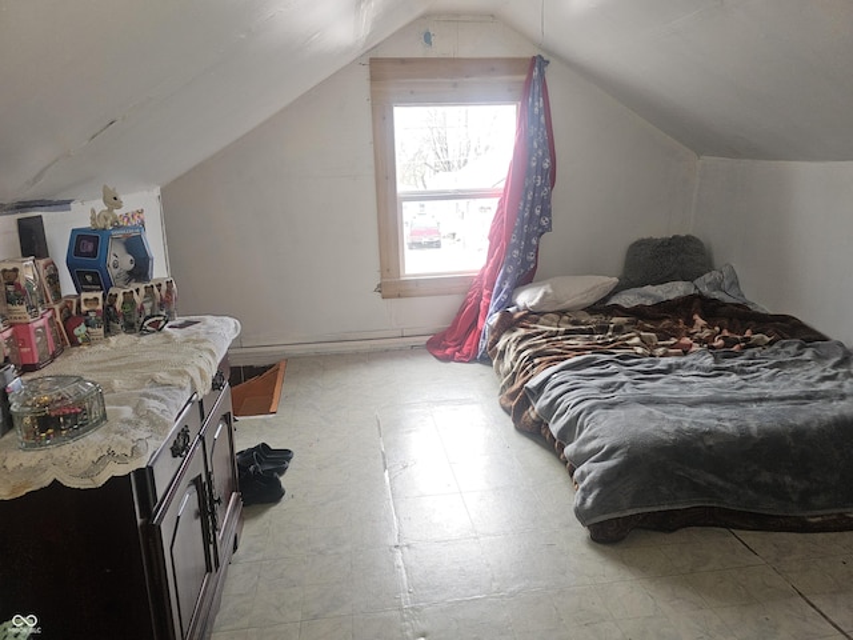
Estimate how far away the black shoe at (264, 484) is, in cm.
249.8
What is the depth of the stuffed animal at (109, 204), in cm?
190.2
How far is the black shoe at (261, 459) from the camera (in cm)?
272.9
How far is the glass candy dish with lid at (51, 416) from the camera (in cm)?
127.0
